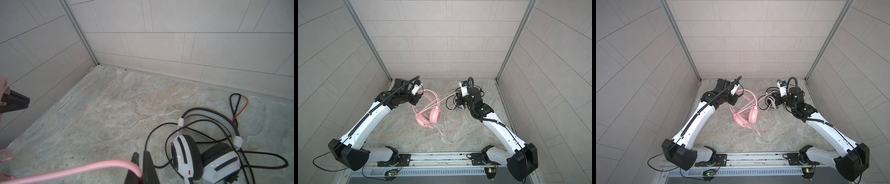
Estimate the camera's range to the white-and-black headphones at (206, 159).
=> 23.2 cm
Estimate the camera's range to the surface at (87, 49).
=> 74.8 cm
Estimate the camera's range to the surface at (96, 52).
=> 76.2 cm
